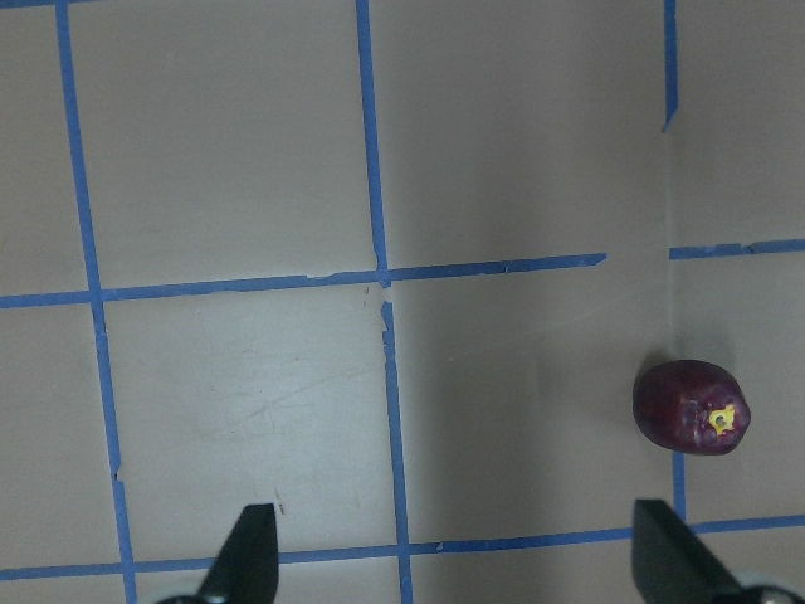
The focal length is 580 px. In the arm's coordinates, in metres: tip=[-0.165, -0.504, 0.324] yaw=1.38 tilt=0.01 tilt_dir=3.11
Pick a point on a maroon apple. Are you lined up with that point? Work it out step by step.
Maroon apple: pixel (688, 405)
Going straight down, the gripper lands at: (421, 335)
Error right in the picture ≈ 0.195 m
Error up in the picture ≈ -0.046 m
Picture right, in the arm's axes = (cos(yaw), sin(yaw)) = (cos(1.38), sin(1.38)) = (0.190, 0.982)
Picture up, in the arm's axes = (-sin(yaw), cos(yaw)) = (-0.982, 0.190)
Move = error right · picture right + error up · picture up = 0.195 · (0.190, 0.982) + (-0.046) · (-0.982, 0.190) = (0.082, 0.183) m
New position = tip + move = (-0.165, -0.504) + (0.082, 0.183) = (-0.083, -0.321) m
Distance to move = √(0.082² + 0.183²) = 0.201 m
Lined up (within 0.02 m)? 0.201 ≥ 0.02, so no
